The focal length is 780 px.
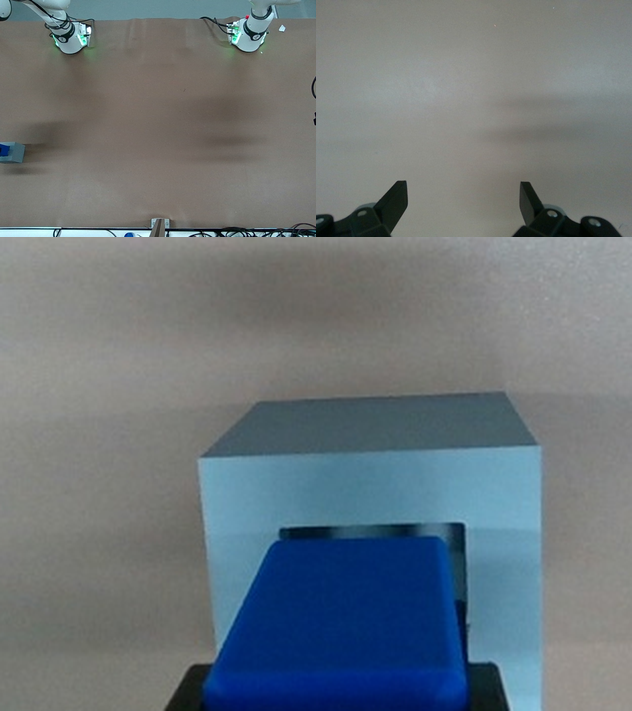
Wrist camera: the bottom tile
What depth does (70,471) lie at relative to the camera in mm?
302

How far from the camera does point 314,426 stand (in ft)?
0.786

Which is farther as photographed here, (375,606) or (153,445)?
(153,445)

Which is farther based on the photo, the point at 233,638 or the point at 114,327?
the point at 114,327

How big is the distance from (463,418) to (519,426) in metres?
0.023

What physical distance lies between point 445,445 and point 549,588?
113 mm

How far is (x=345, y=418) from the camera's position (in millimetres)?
250

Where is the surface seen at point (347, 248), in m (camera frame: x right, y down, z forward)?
(0.011, -0.079, 0.269)

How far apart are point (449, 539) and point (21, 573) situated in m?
0.182

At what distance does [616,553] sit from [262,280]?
0.540 feet

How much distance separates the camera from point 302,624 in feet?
0.510

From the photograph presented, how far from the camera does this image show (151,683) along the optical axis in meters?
0.321

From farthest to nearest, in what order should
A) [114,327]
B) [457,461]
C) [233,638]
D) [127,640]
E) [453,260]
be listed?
[127,640] > [114,327] > [453,260] > [457,461] > [233,638]

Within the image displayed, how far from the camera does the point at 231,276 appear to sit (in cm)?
27.6

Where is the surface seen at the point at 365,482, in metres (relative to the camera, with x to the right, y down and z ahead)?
(0.013, 0.002, 0.207)

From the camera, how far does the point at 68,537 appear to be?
1.015 ft

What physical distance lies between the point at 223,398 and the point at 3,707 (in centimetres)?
15.7

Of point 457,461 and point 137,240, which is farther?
point 137,240

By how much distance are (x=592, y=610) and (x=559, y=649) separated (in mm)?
20

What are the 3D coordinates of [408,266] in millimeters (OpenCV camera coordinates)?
(32, -73, 268)

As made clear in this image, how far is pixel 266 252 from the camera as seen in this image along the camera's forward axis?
0.895 feet

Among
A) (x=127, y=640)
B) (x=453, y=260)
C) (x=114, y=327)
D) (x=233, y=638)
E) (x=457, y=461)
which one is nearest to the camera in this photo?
(x=233, y=638)

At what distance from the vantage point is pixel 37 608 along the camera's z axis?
1.045 ft
